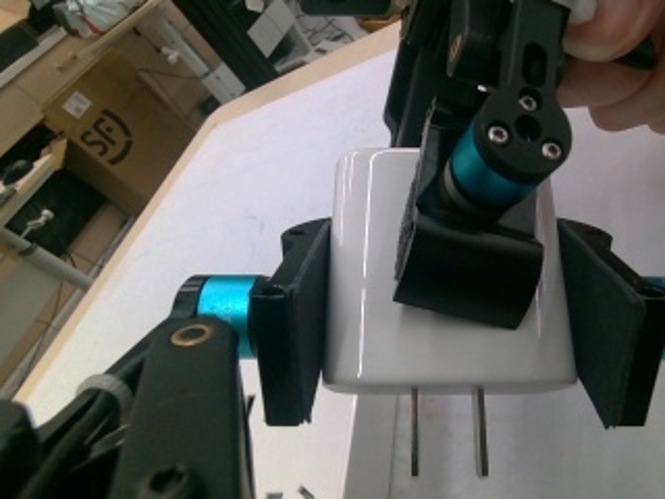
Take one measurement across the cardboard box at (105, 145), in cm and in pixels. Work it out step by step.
Real size ≈ 53.5 cm
Edges: (77, 172), (156, 98)
Apparent size = sqrt((156 - 77)^2 + (172 - 98)^2) = 108 px
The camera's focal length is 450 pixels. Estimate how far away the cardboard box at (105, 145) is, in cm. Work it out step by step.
Depth = focal length * real size / apparent size = 450 * 53.5 / 108 = 222.9 cm
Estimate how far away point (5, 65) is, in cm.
210.0
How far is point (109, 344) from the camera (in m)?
0.35
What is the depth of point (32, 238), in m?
1.50
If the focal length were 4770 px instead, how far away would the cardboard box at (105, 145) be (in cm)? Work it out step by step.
Depth = focal length * real size / apparent size = 4770 * 53.5 / 108 = 2362.9 cm
